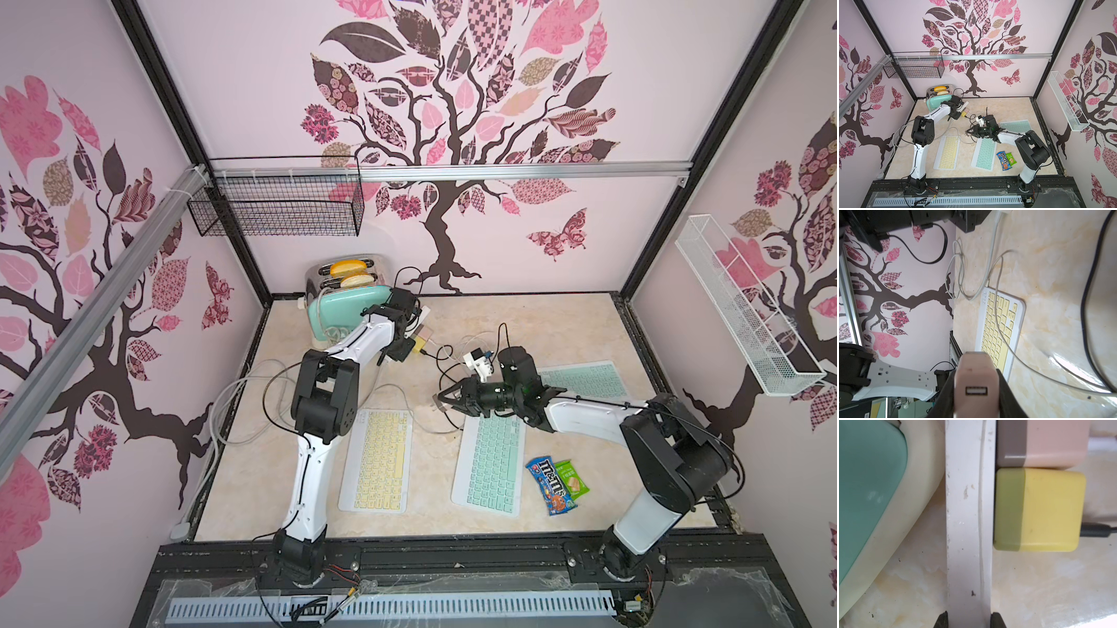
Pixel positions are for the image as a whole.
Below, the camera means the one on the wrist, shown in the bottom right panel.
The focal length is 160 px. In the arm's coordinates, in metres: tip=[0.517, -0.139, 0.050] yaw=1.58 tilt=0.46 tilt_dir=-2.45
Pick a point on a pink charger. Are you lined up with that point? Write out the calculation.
Pink charger: pixel (1054, 433)
Where the gripper would land: (967, 623)
Gap right in the image ≈ 0.042 m
Gap up in the image ≈ 0.097 m
Image right, in the arm's axes = (cos(yaw), sin(yaw)) = (cos(1.58), sin(1.58)) = (-0.009, 1.000)
Image up, in the arm's axes = (-sin(yaw), cos(yaw)) = (-1.000, -0.009)
Move = gap right * image right + gap up * image up = 0.042 * (-0.009, 1.000) + 0.097 * (-1.000, -0.009) = (-0.097, 0.041) m
Target = tip + move = (0.517, -0.139) + (-0.097, 0.041) = (0.420, -0.098) m
Distance to move = sqrt((-0.097)^2 + 0.041^2) = 0.105 m
Lined up (within 0.02 m)? 0.105 >= 0.02, so no
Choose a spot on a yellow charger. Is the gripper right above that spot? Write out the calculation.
Yellow charger: pixel (1040, 510)
Where the gripper would land: (967, 623)
Gap right in the image ≈ 0.038 m
Gap up in the image ≈ 0.063 m
Image right, in the arm's axes = (cos(yaw), sin(yaw)) = (cos(1.58), sin(1.58)) = (-0.009, 1.000)
Image up, in the arm's axes = (-sin(yaw), cos(yaw)) = (-1.000, -0.009)
Move = gap right * image right + gap up * image up = 0.038 * (-0.009, 1.000) + 0.063 * (-1.000, -0.009) = (-0.063, 0.037) m
Target = tip + move = (0.517, -0.139) + (-0.063, 0.037) = (0.454, -0.102) m
Distance to move = sqrt((-0.063)^2 + 0.037^2) = 0.073 m
Lined up (within 0.02 m)? 0.073 >= 0.02, so no
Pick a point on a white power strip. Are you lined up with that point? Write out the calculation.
White power strip: pixel (966, 509)
Where the gripper would land: (967, 623)
Gap right in the image ≈ 0.004 m
Gap up in the image ≈ 0.064 m
Image right, in the arm's axes = (cos(yaw), sin(yaw)) = (cos(1.58), sin(1.58)) = (-0.009, 1.000)
Image up, in the arm's axes = (-sin(yaw), cos(yaw)) = (-1.000, -0.009)
Move = gap right * image right + gap up * image up = 0.004 * (-0.009, 1.000) + 0.064 * (-1.000, -0.009) = (-0.064, 0.003) m
Target = tip + move = (0.517, -0.139) + (-0.064, 0.003) = (0.453, -0.136) m
Distance to move = sqrt((-0.064)^2 + 0.003^2) = 0.064 m
Lined up (within 0.02 m)? 0.064 >= 0.02, so no
